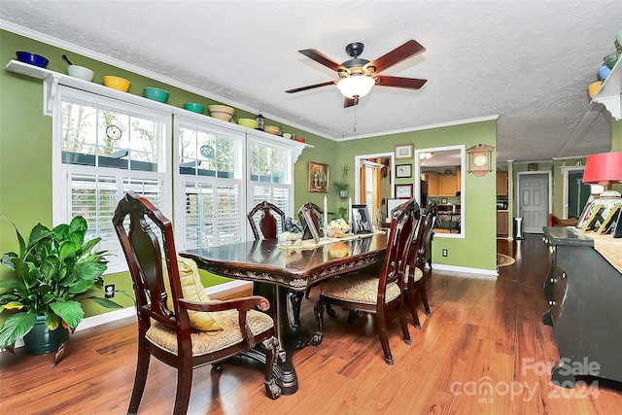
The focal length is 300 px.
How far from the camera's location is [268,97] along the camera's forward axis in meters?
3.84

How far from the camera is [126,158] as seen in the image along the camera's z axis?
2949 millimetres

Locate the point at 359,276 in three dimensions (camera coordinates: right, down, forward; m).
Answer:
(0.40, 0.58, 2.51)

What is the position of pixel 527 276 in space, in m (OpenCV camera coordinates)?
(3.27, 1.04, 4.53)

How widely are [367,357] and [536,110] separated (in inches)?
167

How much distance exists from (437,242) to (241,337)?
173 inches

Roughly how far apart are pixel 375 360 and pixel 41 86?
3354 millimetres

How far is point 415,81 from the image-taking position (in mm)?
2359

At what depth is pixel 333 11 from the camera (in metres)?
2.08

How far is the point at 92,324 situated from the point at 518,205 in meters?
11.2

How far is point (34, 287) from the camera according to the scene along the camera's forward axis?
6.86 ft

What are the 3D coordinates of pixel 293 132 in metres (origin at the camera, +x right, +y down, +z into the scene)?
(-0.31, -1.28, 5.12)

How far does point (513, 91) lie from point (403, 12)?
227 centimetres

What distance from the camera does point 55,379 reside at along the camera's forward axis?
1875 mm

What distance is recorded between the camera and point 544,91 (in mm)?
3529

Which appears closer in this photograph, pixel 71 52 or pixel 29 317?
pixel 29 317

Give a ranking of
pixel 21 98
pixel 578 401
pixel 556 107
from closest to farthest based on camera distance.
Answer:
pixel 578 401 → pixel 21 98 → pixel 556 107

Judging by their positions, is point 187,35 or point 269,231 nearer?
point 187,35

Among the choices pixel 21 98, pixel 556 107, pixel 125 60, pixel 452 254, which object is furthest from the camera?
pixel 452 254

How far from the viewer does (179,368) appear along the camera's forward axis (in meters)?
1.32

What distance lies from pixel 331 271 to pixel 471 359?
1.25 meters

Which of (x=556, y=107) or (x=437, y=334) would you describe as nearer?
(x=437, y=334)

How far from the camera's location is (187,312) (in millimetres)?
1311
